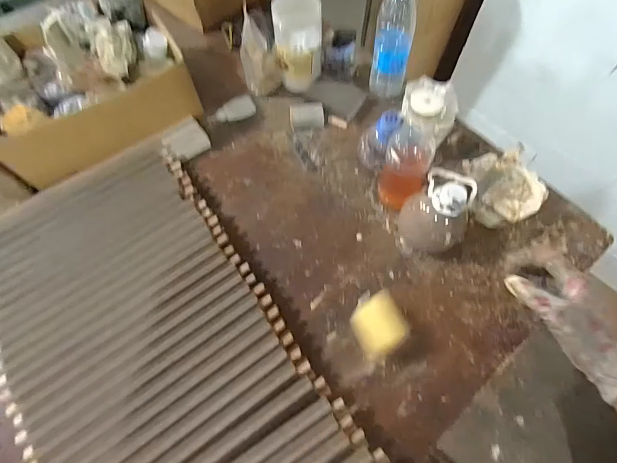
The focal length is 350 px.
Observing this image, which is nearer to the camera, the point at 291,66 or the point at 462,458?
the point at 291,66

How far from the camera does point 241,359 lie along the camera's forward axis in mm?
440

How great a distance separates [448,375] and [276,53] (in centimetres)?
58.9

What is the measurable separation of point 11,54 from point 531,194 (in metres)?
0.84

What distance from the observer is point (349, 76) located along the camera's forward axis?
66.4 centimetres

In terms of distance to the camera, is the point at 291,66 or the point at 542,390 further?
the point at 542,390

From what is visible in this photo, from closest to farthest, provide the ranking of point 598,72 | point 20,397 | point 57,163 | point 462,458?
point 20,397 → point 57,163 → point 598,72 → point 462,458

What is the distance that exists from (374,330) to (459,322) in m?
0.14

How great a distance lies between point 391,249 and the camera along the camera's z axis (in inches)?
21.03

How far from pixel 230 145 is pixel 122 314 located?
32.2cm

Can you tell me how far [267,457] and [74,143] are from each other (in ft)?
1.78

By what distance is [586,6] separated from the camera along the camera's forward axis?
705 mm

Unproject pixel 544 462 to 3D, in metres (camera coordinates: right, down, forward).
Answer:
(0.711, 0.690, 1.065)

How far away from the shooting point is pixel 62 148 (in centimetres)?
56.6

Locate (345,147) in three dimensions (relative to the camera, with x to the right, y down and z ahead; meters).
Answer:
(0.066, -0.151, 0.611)

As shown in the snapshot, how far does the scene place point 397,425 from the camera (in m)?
0.44

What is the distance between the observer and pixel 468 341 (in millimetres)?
474

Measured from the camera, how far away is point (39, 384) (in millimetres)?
432

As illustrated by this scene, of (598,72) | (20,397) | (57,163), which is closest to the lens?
(20,397)

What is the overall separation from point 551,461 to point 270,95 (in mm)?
1310

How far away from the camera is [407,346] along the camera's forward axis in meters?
0.48

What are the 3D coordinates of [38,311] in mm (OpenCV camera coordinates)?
(-347, 101, 466)

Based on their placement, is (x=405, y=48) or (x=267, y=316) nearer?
(x=267, y=316)
